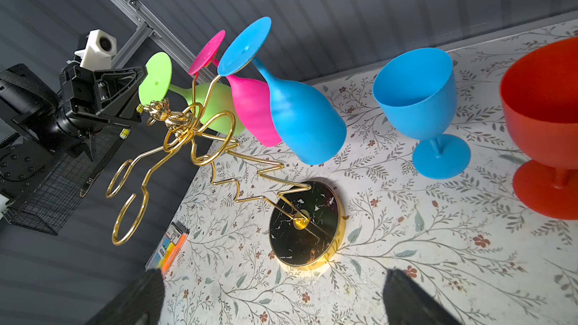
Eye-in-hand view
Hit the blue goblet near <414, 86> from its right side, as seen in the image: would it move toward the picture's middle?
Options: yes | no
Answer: yes
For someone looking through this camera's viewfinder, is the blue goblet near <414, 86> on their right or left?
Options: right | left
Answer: right
